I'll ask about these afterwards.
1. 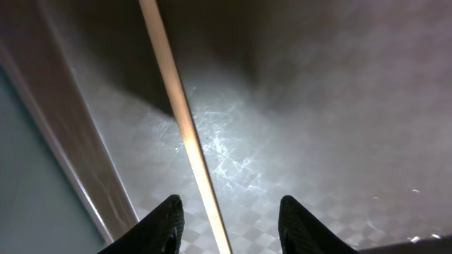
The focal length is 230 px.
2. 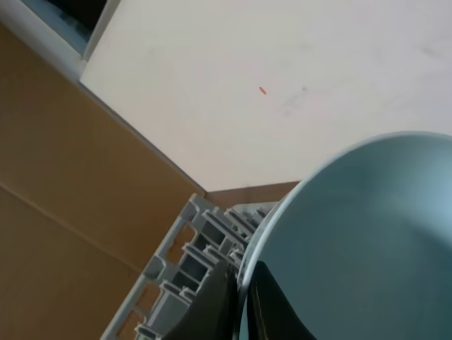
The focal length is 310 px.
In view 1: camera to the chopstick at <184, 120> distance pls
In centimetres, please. 12.4
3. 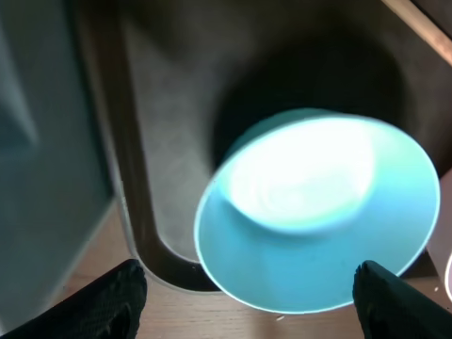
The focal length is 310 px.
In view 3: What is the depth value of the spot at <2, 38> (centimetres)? 9.6
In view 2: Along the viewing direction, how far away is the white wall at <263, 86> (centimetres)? 36.3
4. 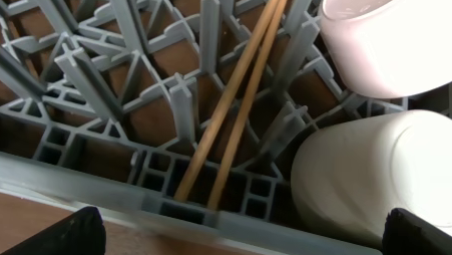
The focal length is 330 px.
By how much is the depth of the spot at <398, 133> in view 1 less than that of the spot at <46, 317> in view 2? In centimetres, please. 37.3
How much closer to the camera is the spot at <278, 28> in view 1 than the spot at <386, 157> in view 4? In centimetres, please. 2.7
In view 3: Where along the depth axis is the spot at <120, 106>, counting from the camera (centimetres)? 15.7
